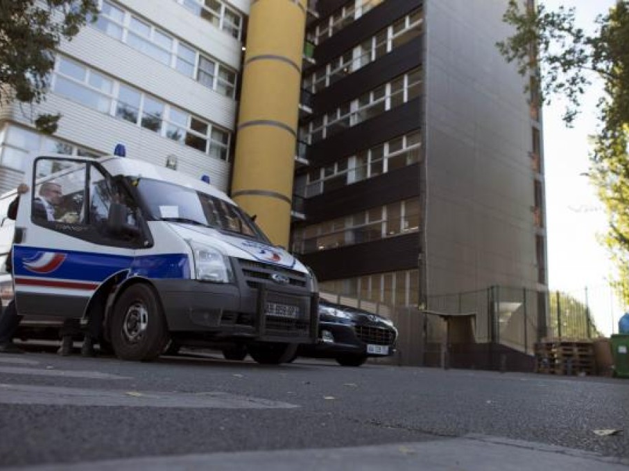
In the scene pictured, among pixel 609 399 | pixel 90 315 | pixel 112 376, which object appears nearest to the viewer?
pixel 112 376

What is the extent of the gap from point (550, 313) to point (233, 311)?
610 inches

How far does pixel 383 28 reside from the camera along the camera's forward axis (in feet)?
95.2

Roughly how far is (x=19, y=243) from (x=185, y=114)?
59.8 ft

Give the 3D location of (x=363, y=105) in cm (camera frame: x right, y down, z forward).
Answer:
(240, -634, 2935)

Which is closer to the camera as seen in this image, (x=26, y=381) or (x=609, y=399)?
(x=26, y=381)

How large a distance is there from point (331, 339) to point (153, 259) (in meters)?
4.53

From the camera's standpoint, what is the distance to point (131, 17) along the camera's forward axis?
76.8 feet

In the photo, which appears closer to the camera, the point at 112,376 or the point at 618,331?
the point at 112,376

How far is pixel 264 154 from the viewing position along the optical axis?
83.4ft

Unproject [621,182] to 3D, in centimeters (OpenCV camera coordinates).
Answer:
(1237, -214, 2427)

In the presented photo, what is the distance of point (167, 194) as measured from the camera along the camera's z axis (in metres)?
7.78

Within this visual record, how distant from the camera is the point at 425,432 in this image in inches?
122

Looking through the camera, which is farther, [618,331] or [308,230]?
[308,230]

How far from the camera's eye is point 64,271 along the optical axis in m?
7.53

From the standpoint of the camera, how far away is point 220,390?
4.38 meters

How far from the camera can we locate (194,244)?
22.5ft

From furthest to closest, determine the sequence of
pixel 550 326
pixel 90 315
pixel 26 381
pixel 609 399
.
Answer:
pixel 550 326 → pixel 90 315 → pixel 609 399 → pixel 26 381

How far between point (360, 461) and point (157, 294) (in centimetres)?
525

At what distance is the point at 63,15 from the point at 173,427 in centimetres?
2308

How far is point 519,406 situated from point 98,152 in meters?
19.8

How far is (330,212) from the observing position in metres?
29.0

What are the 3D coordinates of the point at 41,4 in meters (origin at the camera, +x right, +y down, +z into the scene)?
(-9.40, -7.97, 20.72)
